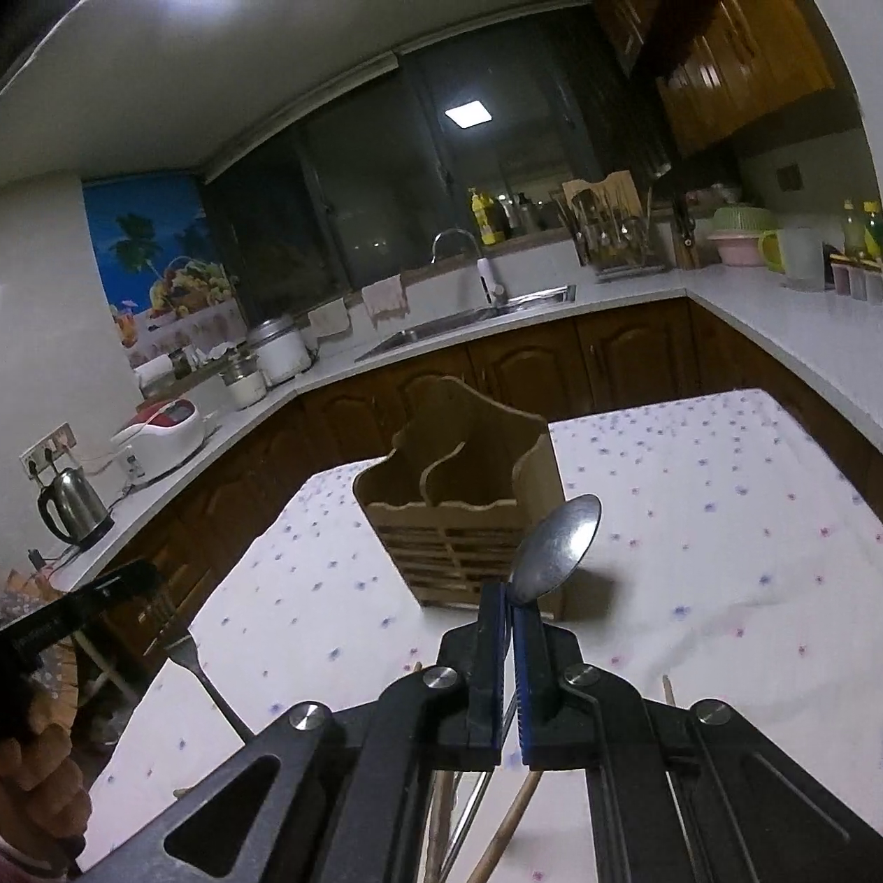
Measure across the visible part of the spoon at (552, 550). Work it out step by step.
Physical span ≈ 3.8 cm
Endpoints: (511, 600), (597, 497)
Apparent span = √((597 − 511)² + (600 − 497)²) = 134 px
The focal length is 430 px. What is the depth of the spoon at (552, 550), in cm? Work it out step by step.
Distance = focal length × physical span ÷ apparent span = 430 × 3.8 ÷ 134 = 12.2 cm
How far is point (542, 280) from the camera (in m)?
1.62
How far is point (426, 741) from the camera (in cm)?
6.5
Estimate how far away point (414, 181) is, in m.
1.63
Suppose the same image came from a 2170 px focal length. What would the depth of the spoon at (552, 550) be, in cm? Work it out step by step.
Distance = focal length × physical span ÷ apparent span = 2170 × 3.8 ÷ 134 = 61.5 cm
